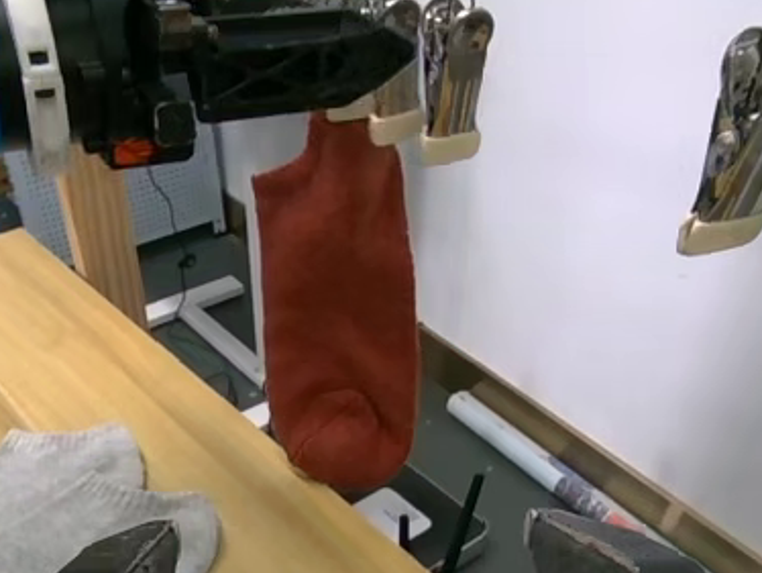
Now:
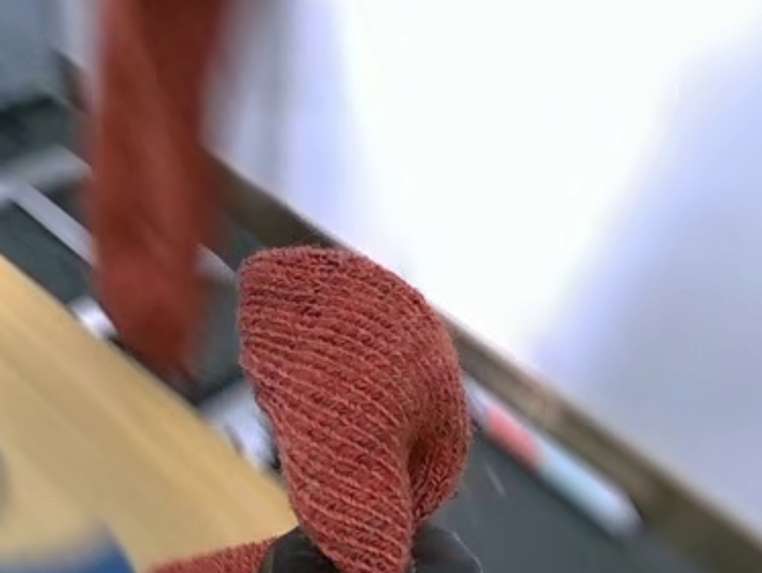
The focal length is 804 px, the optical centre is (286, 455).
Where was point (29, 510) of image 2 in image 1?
[238, 559]
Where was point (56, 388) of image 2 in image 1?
[252, 481]
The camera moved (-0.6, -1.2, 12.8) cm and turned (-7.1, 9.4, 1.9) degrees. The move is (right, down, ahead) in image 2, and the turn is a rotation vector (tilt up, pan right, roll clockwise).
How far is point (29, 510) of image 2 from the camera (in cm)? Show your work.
In image 1: (238, 559)
Lens distortion: small
With the camera's turn undone = (238, 559) rotated by (7.1, -9.4, -1.9) degrees = (106, 464)
Shift in x = 106 - 29 = 77 px
Pixels from centre = 106 - 286 = -180 px
Depth = (focal length * move right - pixels from centre * move ahead) / shift = (804 * (-0.6) - (-180) * 12.8) / 77 = (-482.4 - (-2304)) / 77 = 1821.6 / 77 = 23.7 cm
